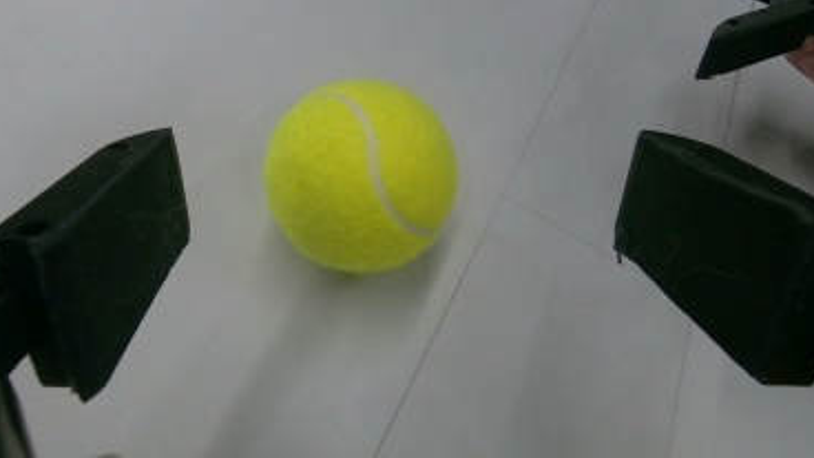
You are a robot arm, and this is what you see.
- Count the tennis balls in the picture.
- One tennis ball
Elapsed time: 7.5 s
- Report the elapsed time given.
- The elapsed time is 7.5 seconds.
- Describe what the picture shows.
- A yellow-green tennis ball rests on a pale surface with thin dark lines, between the dark jaws of a gripper.
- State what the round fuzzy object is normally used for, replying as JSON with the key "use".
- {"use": "playing tennis"}
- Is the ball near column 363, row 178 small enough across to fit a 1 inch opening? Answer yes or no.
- no
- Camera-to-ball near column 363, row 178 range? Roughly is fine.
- 5 inches
